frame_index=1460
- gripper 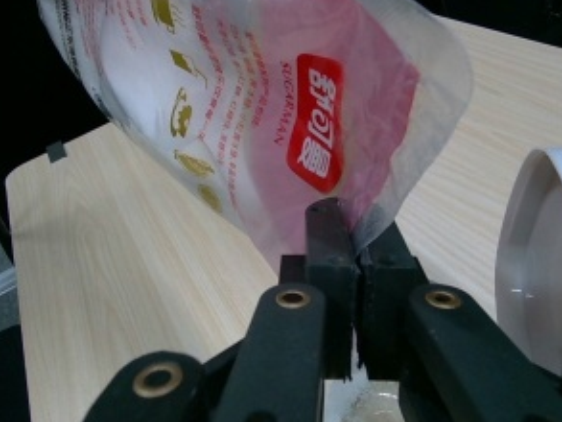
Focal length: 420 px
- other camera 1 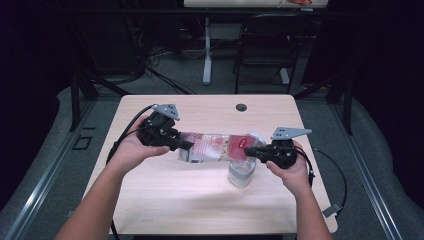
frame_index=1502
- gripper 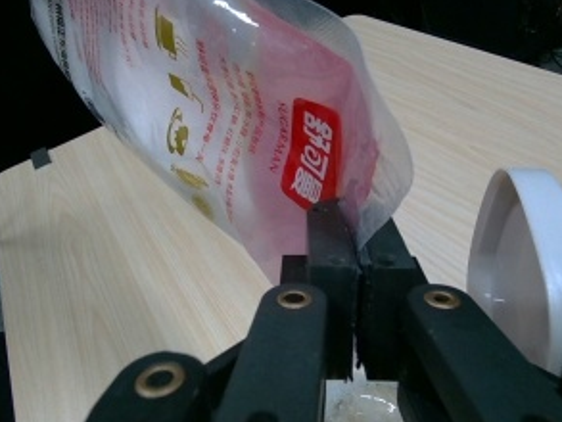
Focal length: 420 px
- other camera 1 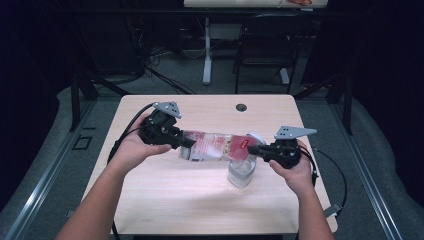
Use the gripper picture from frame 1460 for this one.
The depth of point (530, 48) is 45.3 centimetres.
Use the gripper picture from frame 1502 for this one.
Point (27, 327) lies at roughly 35.3 centimetres from the camera.
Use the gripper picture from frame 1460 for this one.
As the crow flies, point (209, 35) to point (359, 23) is 5.3 centimetres.
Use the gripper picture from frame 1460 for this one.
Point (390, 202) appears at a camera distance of 8.6 centimetres.
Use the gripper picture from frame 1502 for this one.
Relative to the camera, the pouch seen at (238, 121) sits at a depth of 14.1 centimetres.
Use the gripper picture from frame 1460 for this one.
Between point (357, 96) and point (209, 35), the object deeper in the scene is point (209, 35).
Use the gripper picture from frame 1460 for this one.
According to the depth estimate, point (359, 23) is 8.5 centimetres from the camera.
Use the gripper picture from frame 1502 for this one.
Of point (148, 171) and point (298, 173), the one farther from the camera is point (148, 171).
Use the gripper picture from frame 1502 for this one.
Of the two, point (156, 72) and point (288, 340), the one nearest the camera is point (288, 340).
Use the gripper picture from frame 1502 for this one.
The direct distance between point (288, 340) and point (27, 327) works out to 36.5 centimetres.
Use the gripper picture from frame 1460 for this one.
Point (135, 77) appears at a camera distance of 16.6 centimetres.
